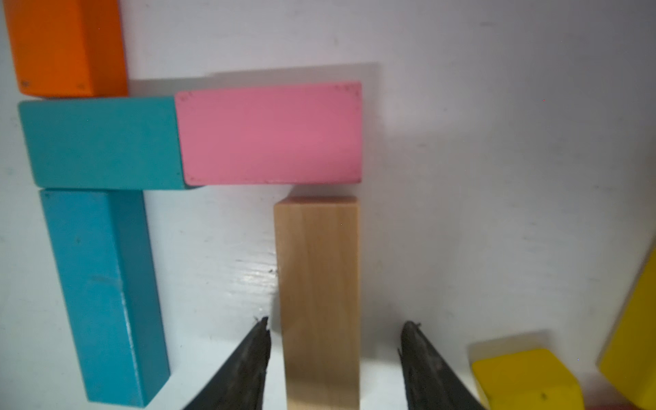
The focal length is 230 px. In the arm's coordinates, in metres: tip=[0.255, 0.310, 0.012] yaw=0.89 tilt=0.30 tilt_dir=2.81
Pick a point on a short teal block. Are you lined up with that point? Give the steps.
Short teal block: at (103, 141)
Spot straight below the gripper: (340, 337)
Error right in the picture ~ -0.081 m
Error up in the picture ~ 0.072 m
Picture right, in the arm's axes = (cos(yaw), sin(yaw)) = (cos(0.89), sin(0.89)) = (0.629, 0.777)
Picture up, in the arm's axes = (-sin(yaw), cos(yaw)) = (-0.777, 0.629)
Move = error right * picture right + error up * picture up = -0.081 * (0.629, 0.777) + 0.072 * (-0.777, 0.629) = (-0.107, -0.018) m
Target = tip + move = (0.255, 0.310) + (-0.107, -0.018) = (0.148, 0.292) m
Distance to move = sqrt((-0.107)**2 + (-0.018)**2) = 0.109 m
Lined up (within 0.02 m)? 0.109 >= 0.02, so no
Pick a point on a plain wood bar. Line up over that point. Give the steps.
Plain wood bar: at (318, 283)
Spot straight below the gripper: (340, 337)
Error right in the picture ~ -0.007 m
Error up in the picture ~ 0.026 m
Picture right, in the arm's axes = (cos(yaw), sin(yaw)) = (cos(0.89), sin(0.89)) = (0.629, 0.777)
Picture up, in the arm's axes = (-sin(yaw), cos(yaw)) = (-0.777, 0.629)
Move = error right * picture right + error up * picture up = -0.007 * (0.629, 0.777) + 0.026 * (-0.777, 0.629) = (-0.025, 0.011) m
Target = tip + move = (0.255, 0.310) + (-0.025, 0.011) = (0.230, 0.321) m
Distance to move = sqrt((-0.025)**2 + 0.011**2) = 0.027 m
Lined up to begin with (within 0.02 m)? 0.027 >= 0.02, so no
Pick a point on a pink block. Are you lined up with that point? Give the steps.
Pink block: at (269, 133)
Spot straight below the gripper: (340, 337)
Error right in the picture ~ -0.022 m
Error up in the picture ~ 0.075 m
Picture right, in the arm's axes = (cos(yaw), sin(yaw)) = (cos(0.89), sin(0.89)) = (0.629, 0.777)
Picture up, in the arm's axes = (-sin(yaw), cos(yaw)) = (-0.777, 0.629)
Move = error right * picture right + error up * picture up = -0.022 * (0.629, 0.777) + 0.075 * (-0.777, 0.629) = (-0.072, 0.030) m
Target = tip + move = (0.255, 0.310) + (-0.072, 0.030) = (0.183, 0.340) m
Distance to move = sqrt((-0.072)**2 + 0.030**2) = 0.078 m
Lined up (within 0.02 m)? 0.078 >= 0.02, so no
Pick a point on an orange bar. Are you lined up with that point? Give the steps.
Orange bar: at (67, 46)
Spot straight below the gripper: (340, 337)
Error right in the picture ~ -0.089 m
Error up in the picture ~ 0.100 m
Picture right, in the arm's axes = (cos(yaw), sin(yaw)) = (cos(0.89), sin(0.89)) = (0.629, 0.777)
Picture up, in the arm's axes = (-sin(yaw), cos(yaw)) = (-0.777, 0.629)
Move = error right * picture right + error up * picture up = -0.089 * (0.629, 0.777) + 0.100 * (-0.777, 0.629) = (-0.134, -0.006) m
Target = tip + move = (0.255, 0.310) + (-0.134, -0.006) = (0.121, 0.304) m
Distance to move = sqrt((-0.134)**2 + (-0.006)**2) = 0.134 m
Lined up (within 0.02 m)? 0.134 >= 0.02, so no
